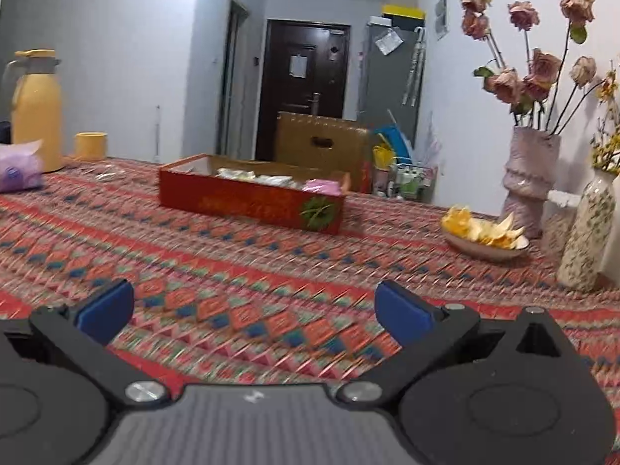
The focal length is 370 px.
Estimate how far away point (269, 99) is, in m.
5.099
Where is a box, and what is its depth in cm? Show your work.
Position in the image: (189, 183)
Opposite edges: (159, 175), (343, 204)
Apparent span = √((343 - 159)² + (204 - 175)²) = 186 px
True span ≈ 32.0 cm
Distance from the camera = focal length × true span / apparent span = 370 × 32.0 / 186 = 63.7 cm
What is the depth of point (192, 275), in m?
0.418
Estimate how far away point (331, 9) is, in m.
4.582
